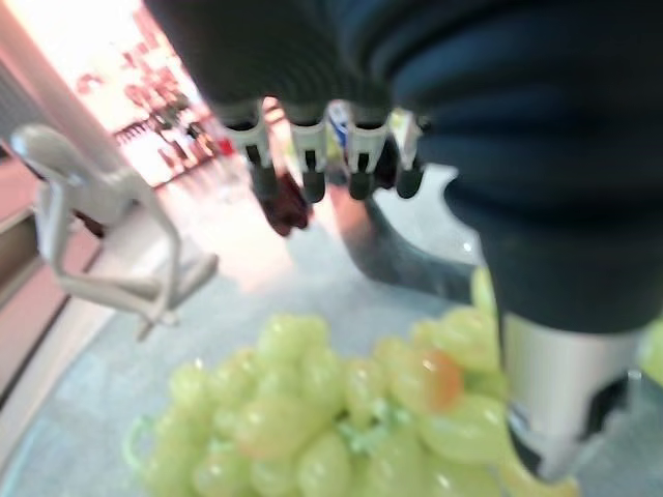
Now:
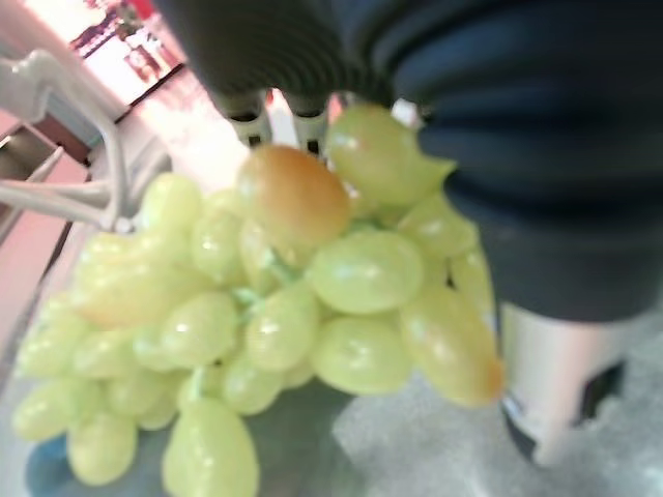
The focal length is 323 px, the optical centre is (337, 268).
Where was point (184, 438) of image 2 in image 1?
out of view
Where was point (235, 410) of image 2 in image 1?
out of view
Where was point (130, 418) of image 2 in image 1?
out of view
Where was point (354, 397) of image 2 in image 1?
out of view
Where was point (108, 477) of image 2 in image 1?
out of view
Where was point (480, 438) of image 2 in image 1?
out of view
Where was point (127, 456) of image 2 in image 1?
out of view
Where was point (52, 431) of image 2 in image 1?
out of view
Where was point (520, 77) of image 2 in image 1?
on the gripper
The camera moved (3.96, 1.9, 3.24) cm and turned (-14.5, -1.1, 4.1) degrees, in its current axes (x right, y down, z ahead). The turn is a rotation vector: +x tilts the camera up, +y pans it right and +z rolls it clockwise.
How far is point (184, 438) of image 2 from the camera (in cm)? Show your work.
In image 1: out of view, so can't triangulate
Estimated depth ≈ 9.1 cm
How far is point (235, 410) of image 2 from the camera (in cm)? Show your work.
In image 1: out of view, so can't triangulate
Estimated depth ≈ 9.7 cm
